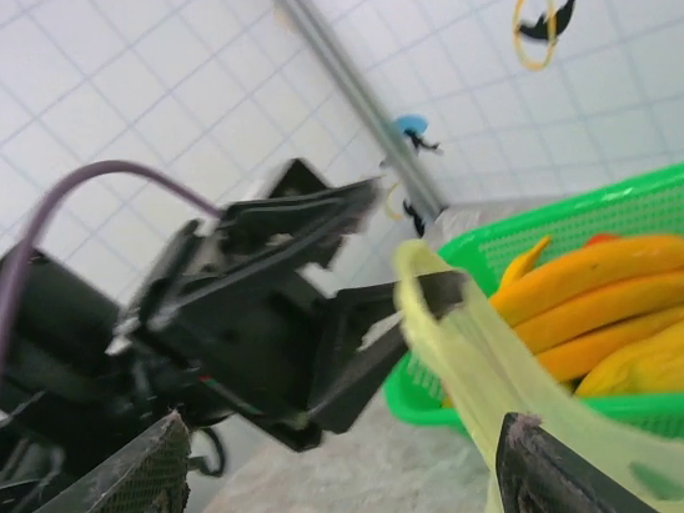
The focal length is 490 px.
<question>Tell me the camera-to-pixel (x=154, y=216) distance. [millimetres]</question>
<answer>688 mm</answer>
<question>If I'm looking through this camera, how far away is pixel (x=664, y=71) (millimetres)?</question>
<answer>525 mm</answer>
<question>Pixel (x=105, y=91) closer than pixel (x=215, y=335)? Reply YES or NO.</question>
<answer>NO</answer>
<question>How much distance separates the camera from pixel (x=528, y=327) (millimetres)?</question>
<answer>428 mm</answer>
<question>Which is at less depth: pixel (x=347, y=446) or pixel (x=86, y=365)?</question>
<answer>pixel (x=86, y=365)</answer>
